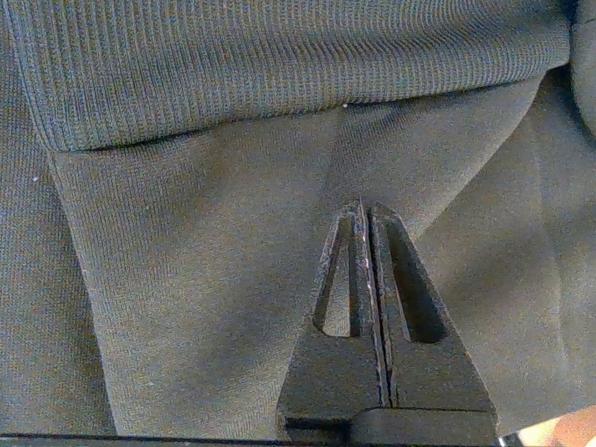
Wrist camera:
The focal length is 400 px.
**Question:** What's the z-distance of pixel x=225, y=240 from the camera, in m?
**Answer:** ~0.132 m

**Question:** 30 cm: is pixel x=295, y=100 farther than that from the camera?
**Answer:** nope

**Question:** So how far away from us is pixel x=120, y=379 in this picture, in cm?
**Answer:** ~13.1 cm

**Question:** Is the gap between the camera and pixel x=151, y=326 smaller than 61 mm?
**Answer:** nope

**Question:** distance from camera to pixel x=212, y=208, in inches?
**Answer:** ~5.0 in

